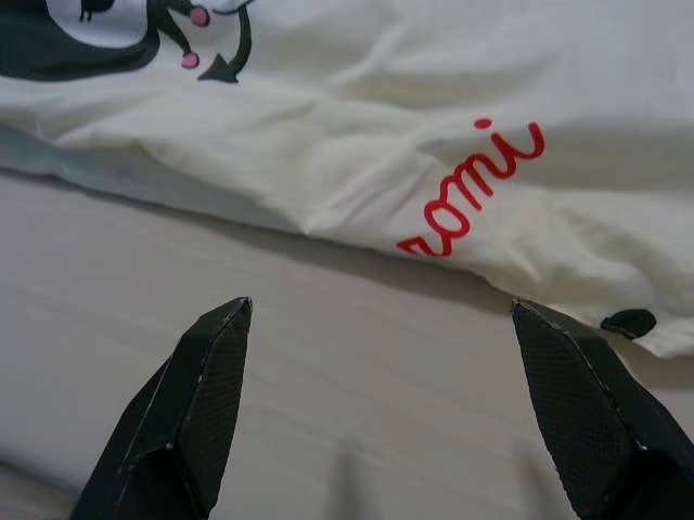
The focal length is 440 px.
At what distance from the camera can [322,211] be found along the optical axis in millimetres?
204

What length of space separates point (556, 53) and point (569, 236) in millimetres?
84

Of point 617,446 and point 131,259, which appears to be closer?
point 617,446

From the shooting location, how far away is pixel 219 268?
0.224 meters

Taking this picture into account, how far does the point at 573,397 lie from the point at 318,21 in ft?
0.685

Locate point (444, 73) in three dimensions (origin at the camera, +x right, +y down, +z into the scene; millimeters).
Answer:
(45, -85, 205)

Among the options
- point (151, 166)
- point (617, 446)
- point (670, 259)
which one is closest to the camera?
point (617, 446)

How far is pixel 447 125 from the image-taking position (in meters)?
0.196

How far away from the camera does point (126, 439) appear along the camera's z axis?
6.5 centimetres

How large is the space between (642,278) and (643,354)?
4.2 cm

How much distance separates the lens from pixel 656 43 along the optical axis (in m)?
0.196

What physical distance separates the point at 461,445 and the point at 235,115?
18.1 centimetres

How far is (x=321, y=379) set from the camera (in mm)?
203

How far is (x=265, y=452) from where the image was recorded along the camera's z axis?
0.632 feet

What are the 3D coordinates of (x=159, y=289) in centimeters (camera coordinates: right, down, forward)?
(-9.3, 1.6, 22.1)

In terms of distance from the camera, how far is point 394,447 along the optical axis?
0.192m

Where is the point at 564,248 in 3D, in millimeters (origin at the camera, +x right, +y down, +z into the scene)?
(92, -4, 189)

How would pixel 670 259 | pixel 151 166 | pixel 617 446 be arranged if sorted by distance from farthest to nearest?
pixel 151 166, pixel 670 259, pixel 617 446

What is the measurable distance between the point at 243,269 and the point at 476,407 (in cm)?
12.7

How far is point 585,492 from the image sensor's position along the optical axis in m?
0.076

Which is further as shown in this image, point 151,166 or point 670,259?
point 151,166

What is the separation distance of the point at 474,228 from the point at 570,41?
98mm

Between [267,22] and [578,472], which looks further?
[267,22]
